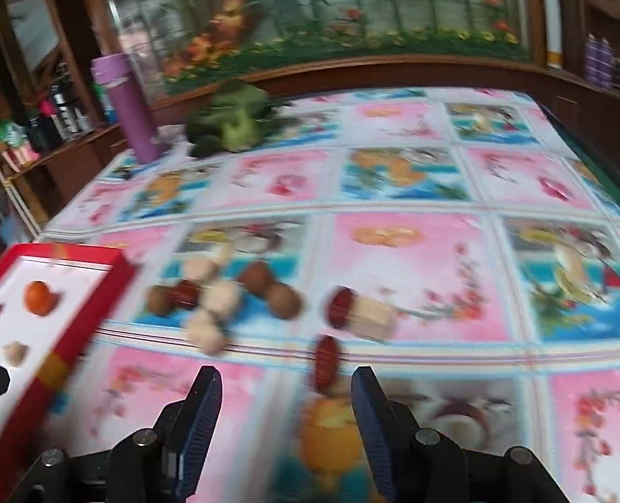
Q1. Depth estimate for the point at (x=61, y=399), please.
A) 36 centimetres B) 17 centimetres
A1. B

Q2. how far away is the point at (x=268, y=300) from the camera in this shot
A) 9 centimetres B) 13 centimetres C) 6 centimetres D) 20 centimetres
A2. D

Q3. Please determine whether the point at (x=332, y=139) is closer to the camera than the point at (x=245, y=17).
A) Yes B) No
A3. A

